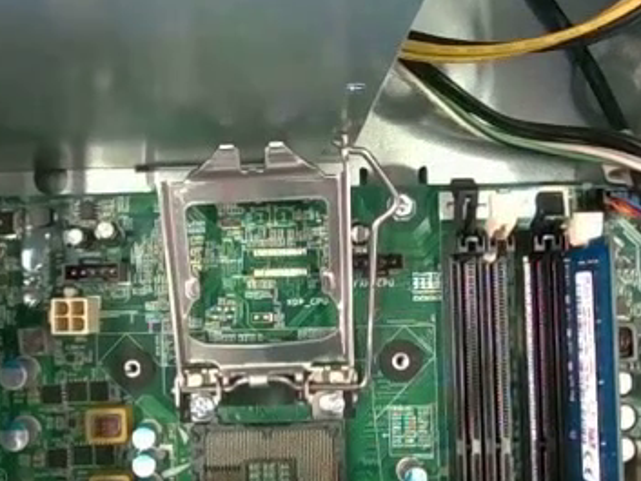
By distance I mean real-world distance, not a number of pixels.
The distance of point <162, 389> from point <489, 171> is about 11.4 centimeters.
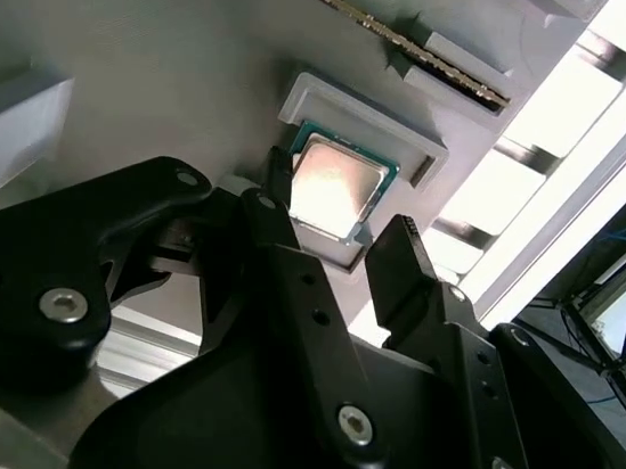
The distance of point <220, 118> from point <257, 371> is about 11.0 centimeters.
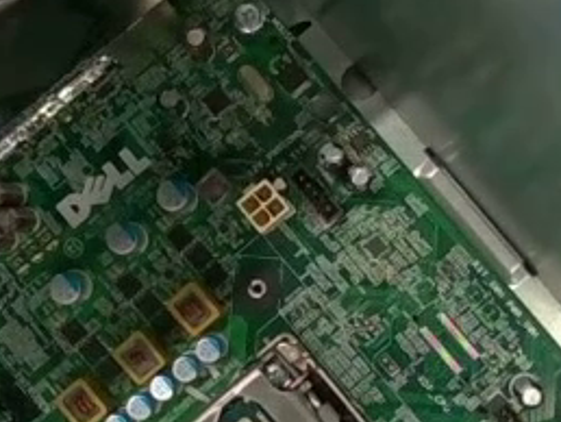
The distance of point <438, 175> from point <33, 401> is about 12.1 centimeters.
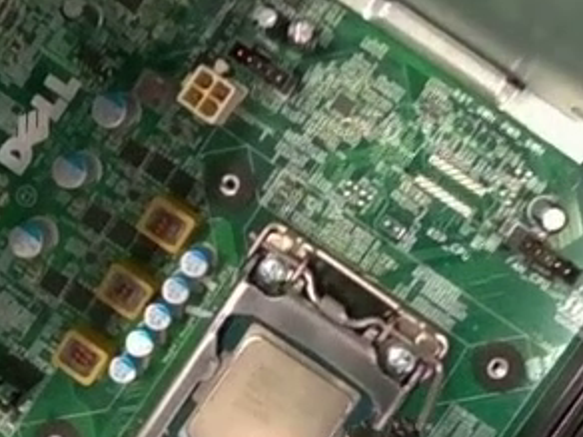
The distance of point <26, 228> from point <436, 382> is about 10.1 centimeters.
